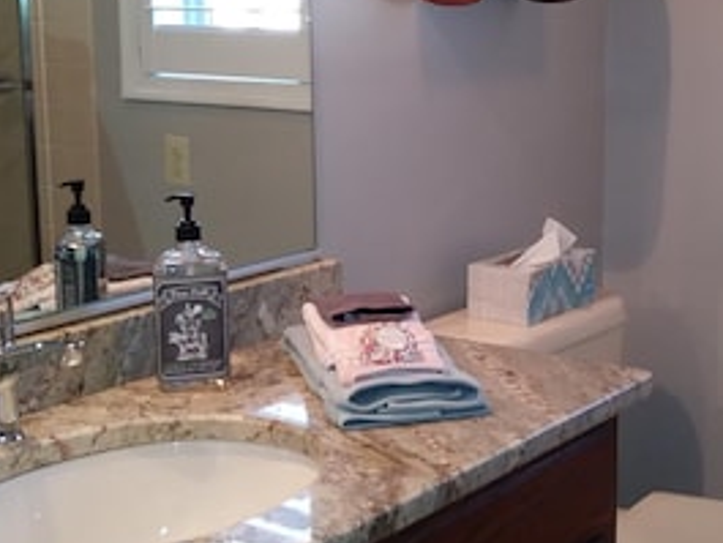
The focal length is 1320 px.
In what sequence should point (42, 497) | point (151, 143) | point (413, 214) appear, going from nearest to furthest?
point (42, 497)
point (151, 143)
point (413, 214)

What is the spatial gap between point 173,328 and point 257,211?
30 centimetres

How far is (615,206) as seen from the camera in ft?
8.89

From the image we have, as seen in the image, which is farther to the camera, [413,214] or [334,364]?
[413,214]

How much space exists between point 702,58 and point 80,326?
1.39 m

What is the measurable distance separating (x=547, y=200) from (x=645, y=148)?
27cm

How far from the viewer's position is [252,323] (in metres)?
1.89

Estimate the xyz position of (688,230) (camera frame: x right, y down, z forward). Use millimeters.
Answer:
(658, -81, 2611)

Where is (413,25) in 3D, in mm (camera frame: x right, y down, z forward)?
(84, -399, 2130)

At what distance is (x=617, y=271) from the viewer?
2739 millimetres

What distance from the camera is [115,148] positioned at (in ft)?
5.72

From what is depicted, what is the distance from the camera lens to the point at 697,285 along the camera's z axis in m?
2.62

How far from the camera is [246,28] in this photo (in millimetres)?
1922

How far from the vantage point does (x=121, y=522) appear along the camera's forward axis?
5.03ft

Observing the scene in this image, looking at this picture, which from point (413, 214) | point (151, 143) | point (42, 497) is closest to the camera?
point (42, 497)

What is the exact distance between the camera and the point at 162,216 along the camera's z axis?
180 cm

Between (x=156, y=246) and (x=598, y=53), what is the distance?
1.19 m

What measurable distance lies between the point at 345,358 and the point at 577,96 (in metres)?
1.14

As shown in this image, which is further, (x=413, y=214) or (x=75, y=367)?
(x=413, y=214)

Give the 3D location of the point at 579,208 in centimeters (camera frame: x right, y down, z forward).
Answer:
(44, -13, 264)

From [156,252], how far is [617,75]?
1225 millimetres

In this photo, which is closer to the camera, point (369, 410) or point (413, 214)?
point (369, 410)

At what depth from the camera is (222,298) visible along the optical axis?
1.71 meters
